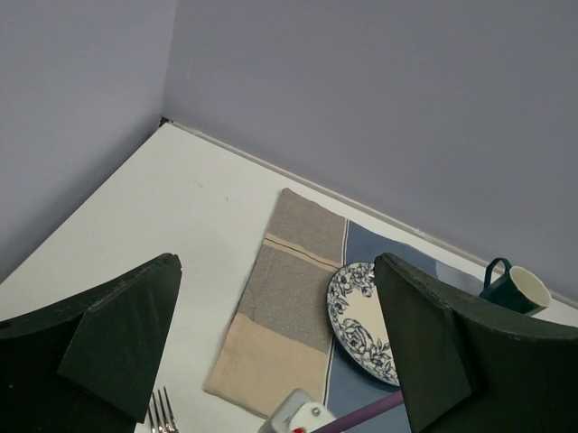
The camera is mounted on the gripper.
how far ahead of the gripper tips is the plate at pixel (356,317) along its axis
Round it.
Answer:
Ignoring sideways offset, the plate is ahead of the fingertips along the gripper's pointing direction by 15 centimeters.
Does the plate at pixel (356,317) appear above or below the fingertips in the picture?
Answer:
The plate at pixel (356,317) appears below the fingertips in the picture.
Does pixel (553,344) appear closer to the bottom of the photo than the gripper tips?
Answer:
Yes.
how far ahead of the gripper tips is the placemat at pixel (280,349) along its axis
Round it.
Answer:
Ignoring sideways offset, the placemat is ahead of the fingertips along the gripper's pointing direction by 8 centimeters.
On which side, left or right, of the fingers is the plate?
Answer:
To grasp the plate, the jaws have to slide right.
